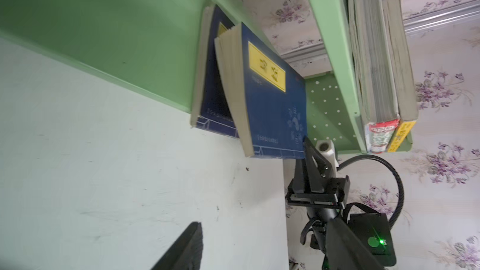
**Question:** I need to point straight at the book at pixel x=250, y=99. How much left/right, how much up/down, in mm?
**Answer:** 18 millimeters to the left, then 9 millimeters up

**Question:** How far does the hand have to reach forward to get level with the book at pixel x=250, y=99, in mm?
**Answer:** 130 millimeters

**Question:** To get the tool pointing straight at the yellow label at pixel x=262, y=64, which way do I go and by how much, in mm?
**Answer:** 7 millimeters to the left, then 31 millimeters up

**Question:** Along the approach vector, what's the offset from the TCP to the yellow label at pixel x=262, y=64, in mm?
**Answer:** 180 millimeters

